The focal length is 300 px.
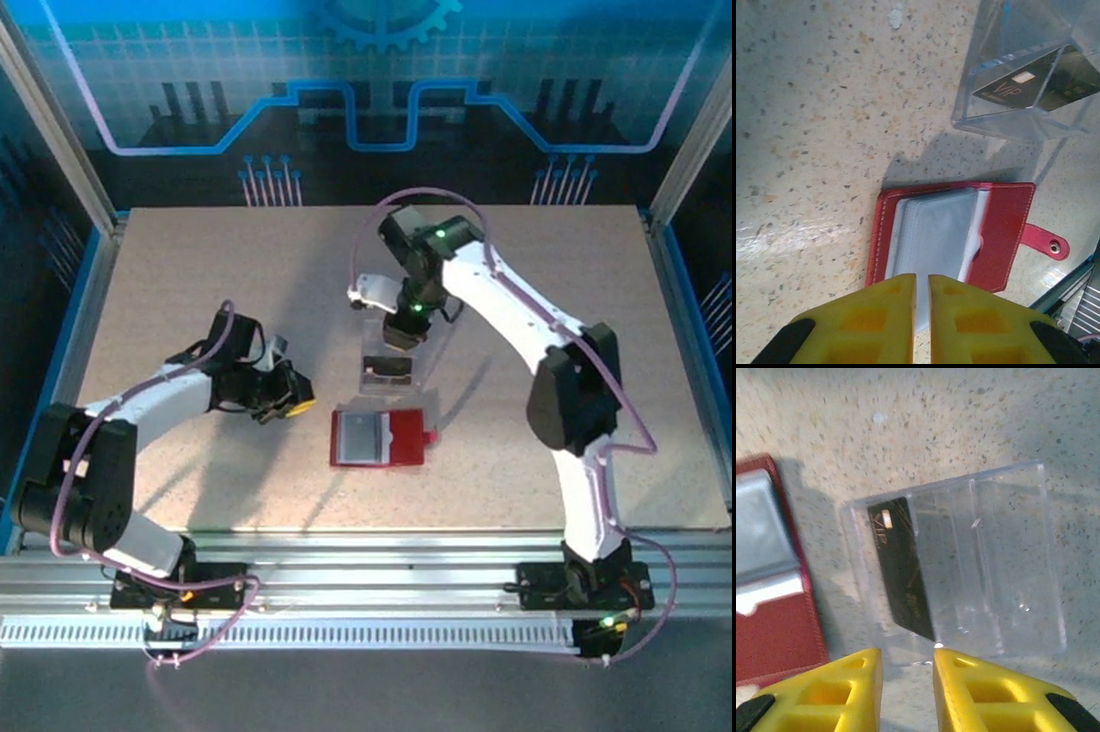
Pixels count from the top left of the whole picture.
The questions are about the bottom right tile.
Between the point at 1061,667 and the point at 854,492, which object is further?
the point at 1061,667

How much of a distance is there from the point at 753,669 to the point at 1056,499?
250mm

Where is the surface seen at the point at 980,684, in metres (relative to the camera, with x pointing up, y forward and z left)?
(-0.032, 0.071, -0.015)

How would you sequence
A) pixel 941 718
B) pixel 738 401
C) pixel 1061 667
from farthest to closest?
pixel 1061 667 → pixel 738 401 → pixel 941 718

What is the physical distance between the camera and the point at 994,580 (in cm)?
21.9

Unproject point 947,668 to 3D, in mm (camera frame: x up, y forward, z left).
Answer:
(-30, 75, -7)

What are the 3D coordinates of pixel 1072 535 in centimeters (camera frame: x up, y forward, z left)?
(1.0, 21.6, -11.0)

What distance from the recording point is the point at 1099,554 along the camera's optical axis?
0.219m

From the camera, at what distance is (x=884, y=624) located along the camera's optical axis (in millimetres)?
224

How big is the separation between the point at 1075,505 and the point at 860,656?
0.630ft

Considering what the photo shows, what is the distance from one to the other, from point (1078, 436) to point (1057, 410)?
2.2 cm

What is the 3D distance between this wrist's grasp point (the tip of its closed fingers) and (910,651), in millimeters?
141

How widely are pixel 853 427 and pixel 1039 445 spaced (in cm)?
12.8

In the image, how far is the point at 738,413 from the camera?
19.9 centimetres

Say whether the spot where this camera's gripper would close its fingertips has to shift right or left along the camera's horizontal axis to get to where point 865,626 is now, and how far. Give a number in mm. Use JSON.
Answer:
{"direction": "left", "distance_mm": 37}

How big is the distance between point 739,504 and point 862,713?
7.40 inches

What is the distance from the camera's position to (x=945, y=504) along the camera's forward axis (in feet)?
0.693

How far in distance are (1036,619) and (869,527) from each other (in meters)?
0.142

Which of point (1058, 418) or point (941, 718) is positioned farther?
point (1058, 418)

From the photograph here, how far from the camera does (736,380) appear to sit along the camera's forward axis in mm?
196

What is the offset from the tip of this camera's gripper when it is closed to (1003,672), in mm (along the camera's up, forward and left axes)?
(6, -20, -24)

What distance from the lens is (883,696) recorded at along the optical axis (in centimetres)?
23.3

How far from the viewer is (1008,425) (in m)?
0.205

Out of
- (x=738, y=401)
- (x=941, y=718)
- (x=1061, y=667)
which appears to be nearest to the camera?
(x=941, y=718)

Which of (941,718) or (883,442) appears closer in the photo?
(941,718)

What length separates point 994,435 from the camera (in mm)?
205

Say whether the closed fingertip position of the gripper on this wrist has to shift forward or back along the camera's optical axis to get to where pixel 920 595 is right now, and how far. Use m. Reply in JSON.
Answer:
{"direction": "forward", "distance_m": 0.081}
